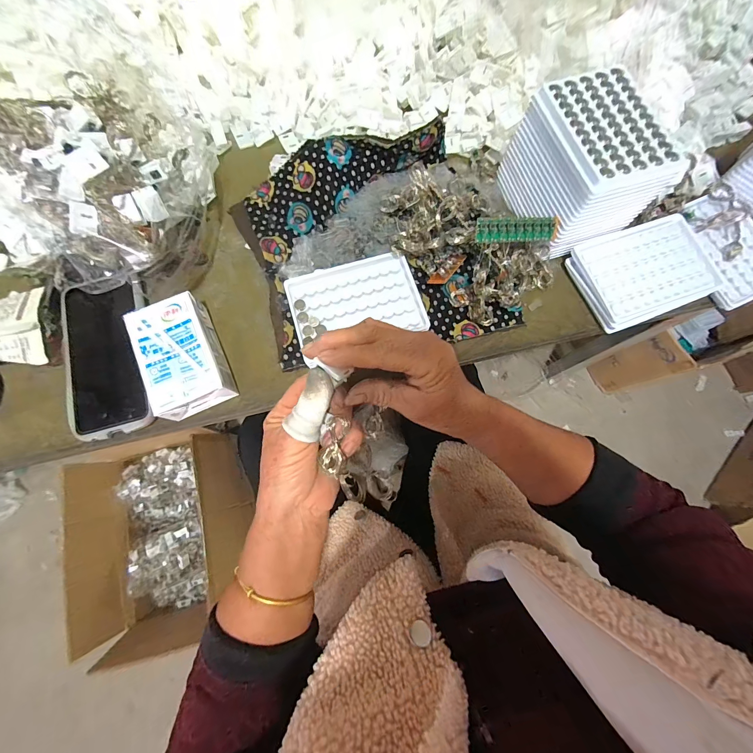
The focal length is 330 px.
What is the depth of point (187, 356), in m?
0.306
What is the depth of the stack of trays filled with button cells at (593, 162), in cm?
34.4
